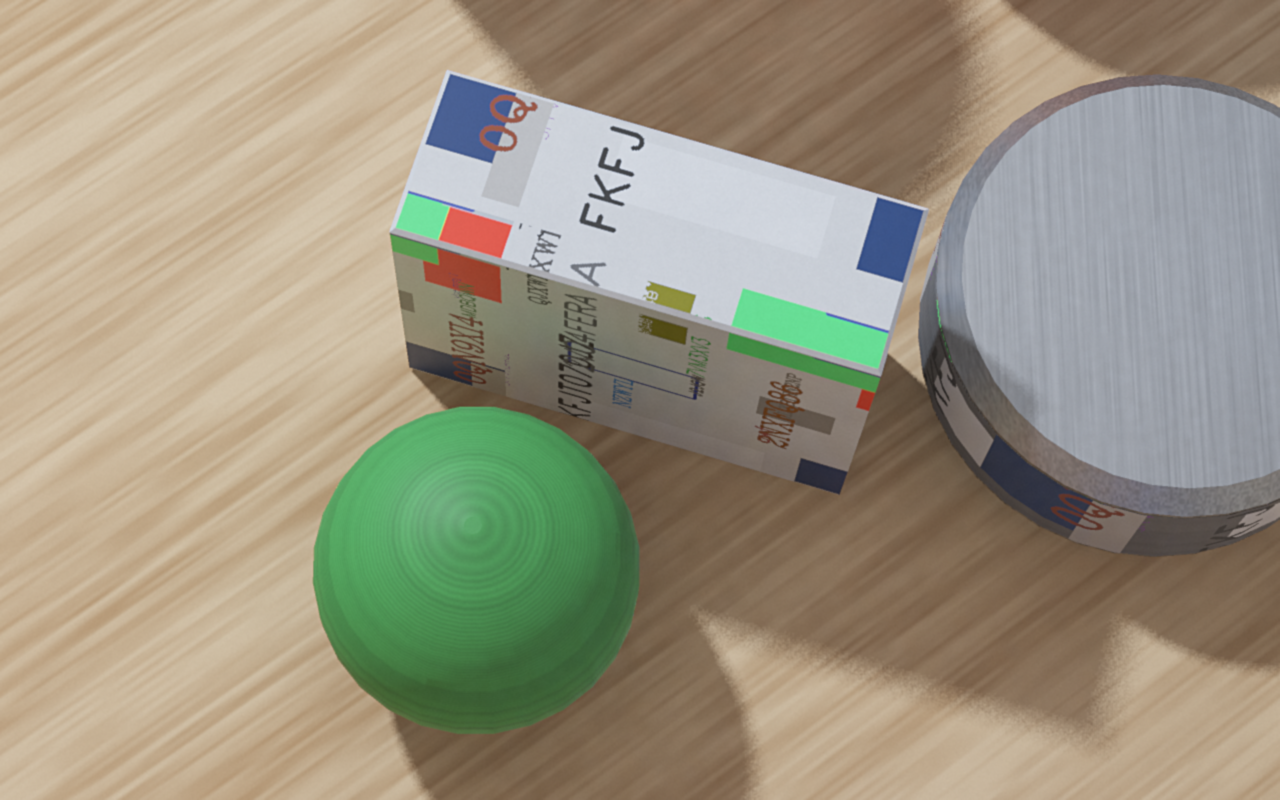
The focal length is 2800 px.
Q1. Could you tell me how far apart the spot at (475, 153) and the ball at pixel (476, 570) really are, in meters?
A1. 0.069 m

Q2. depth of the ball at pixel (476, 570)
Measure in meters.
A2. 0.457 m

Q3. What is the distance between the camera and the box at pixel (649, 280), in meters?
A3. 0.459 m

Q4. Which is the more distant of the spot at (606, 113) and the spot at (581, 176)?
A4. The spot at (606, 113)

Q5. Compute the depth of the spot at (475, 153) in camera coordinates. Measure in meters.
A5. 0.465 m

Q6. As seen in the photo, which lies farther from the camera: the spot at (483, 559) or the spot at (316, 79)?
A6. The spot at (316, 79)

